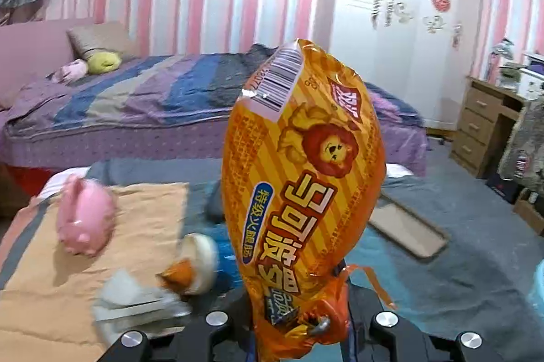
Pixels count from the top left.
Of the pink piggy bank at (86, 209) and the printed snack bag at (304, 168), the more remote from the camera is the pink piggy bank.
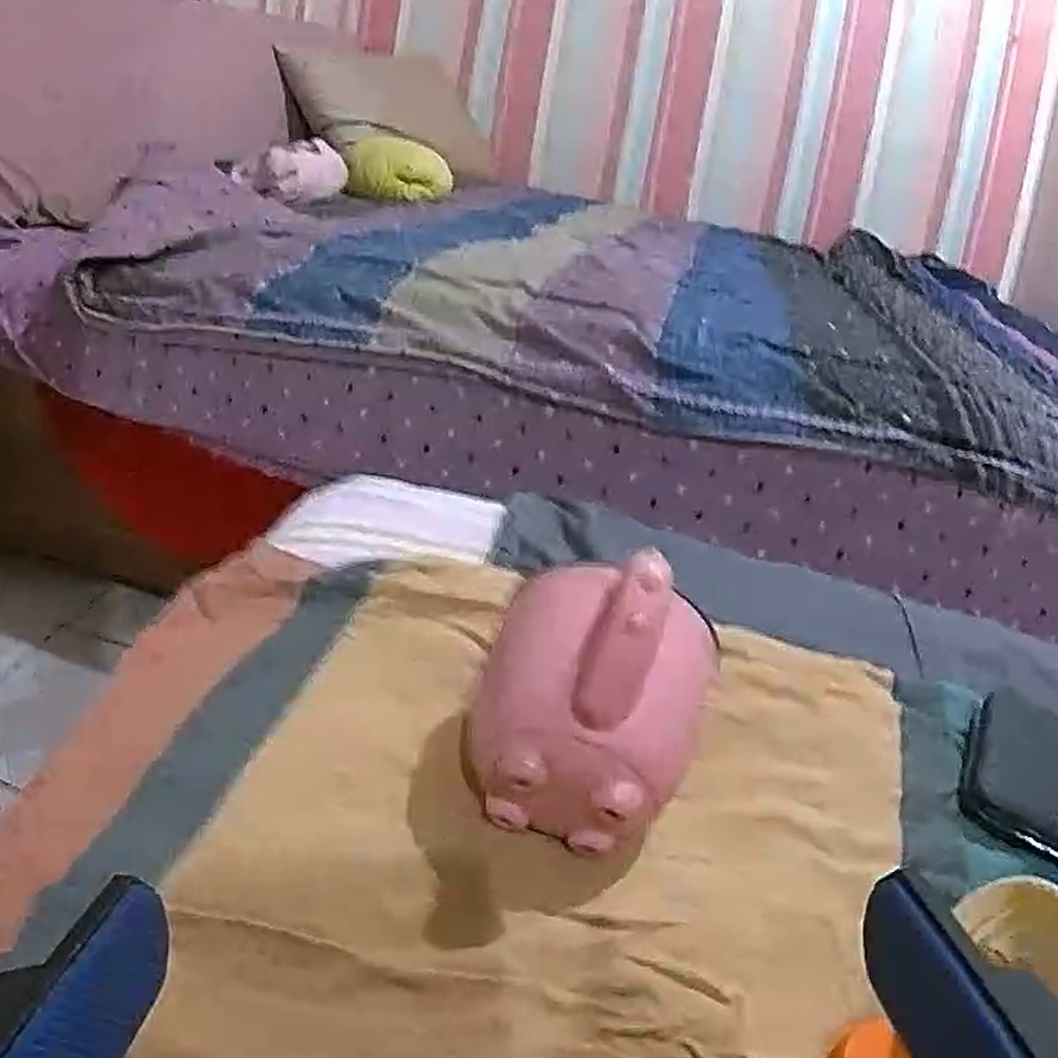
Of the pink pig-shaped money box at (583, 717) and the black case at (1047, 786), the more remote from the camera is the black case.
